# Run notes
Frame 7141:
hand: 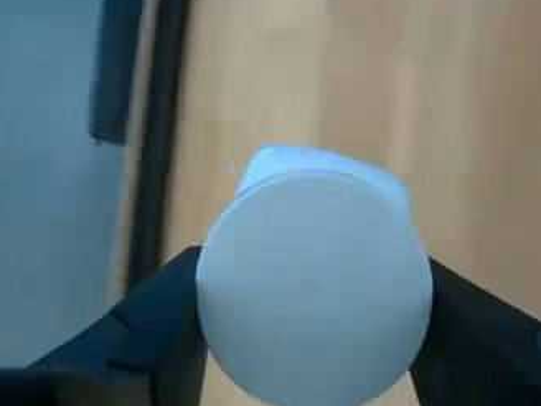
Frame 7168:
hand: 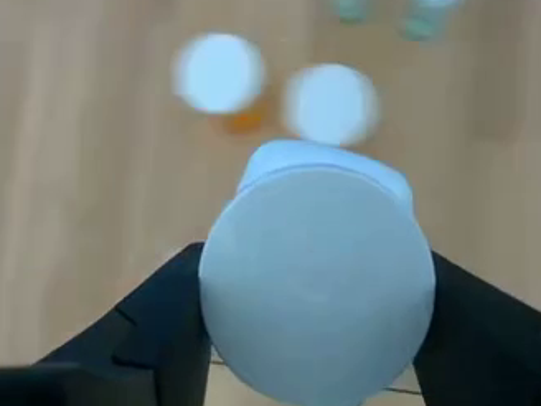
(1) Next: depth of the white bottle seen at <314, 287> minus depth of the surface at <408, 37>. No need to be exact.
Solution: -26 centimeters
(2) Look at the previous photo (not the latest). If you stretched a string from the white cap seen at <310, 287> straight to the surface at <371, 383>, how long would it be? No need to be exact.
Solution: 2 centimeters
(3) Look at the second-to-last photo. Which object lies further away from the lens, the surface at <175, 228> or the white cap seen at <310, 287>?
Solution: The surface at <175, 228>
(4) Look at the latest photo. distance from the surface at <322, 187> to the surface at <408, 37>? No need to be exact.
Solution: 29 centimeters
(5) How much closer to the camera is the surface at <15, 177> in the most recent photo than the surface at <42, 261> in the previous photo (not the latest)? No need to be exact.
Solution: 93 centimeters
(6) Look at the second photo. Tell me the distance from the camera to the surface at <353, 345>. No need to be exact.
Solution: 9 centimeters
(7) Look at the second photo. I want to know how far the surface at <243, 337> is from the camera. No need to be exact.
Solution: 9 centimeters
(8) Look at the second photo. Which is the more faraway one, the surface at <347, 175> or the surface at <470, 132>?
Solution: The surface at <470, 132>
